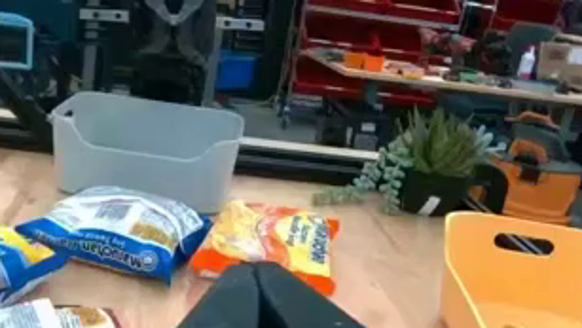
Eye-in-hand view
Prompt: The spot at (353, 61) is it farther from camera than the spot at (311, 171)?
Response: Yes

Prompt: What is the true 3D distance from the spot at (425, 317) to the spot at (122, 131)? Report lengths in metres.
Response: 0.39

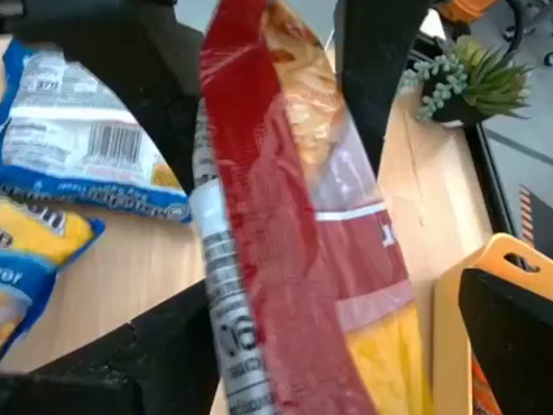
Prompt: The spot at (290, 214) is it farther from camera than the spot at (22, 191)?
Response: No

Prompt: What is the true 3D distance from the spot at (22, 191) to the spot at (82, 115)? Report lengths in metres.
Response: 0.06

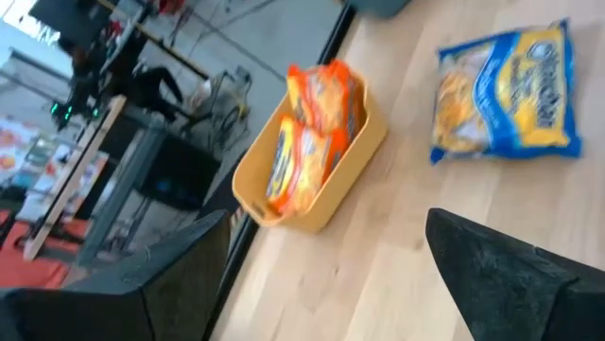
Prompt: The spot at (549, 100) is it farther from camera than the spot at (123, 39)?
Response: No

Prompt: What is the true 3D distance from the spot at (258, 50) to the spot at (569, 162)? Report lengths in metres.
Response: 3.20

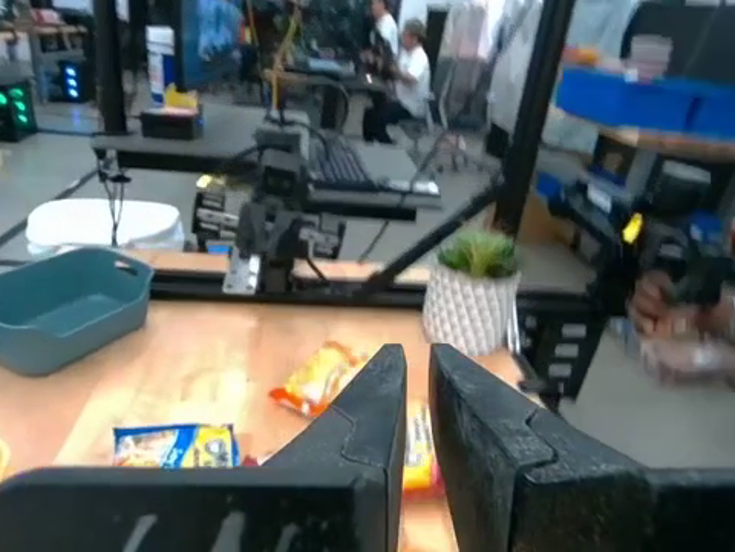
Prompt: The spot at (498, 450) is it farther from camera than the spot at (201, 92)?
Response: No

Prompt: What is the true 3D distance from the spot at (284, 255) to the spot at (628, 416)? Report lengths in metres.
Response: 1.93

